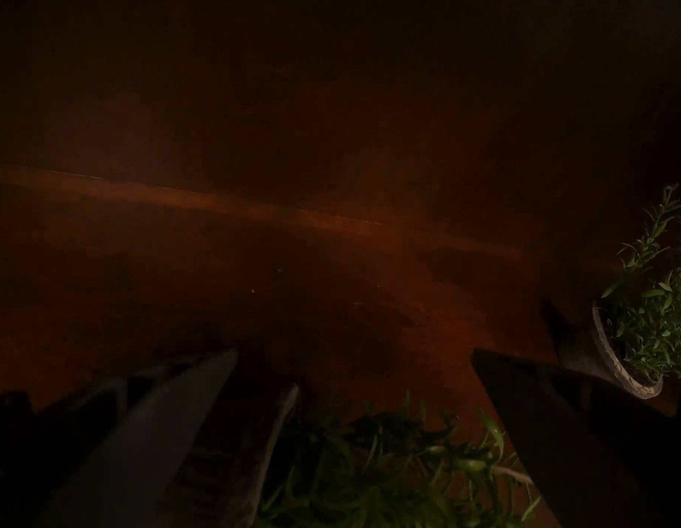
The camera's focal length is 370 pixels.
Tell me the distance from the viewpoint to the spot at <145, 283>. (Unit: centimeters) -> 21.8
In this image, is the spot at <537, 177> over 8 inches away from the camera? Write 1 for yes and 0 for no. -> 1
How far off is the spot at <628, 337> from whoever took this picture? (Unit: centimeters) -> 26.2
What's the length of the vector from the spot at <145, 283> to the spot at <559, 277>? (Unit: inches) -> 16.9
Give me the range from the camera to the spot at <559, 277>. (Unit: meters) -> 0.411
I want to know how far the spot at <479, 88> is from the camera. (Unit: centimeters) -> 23.6
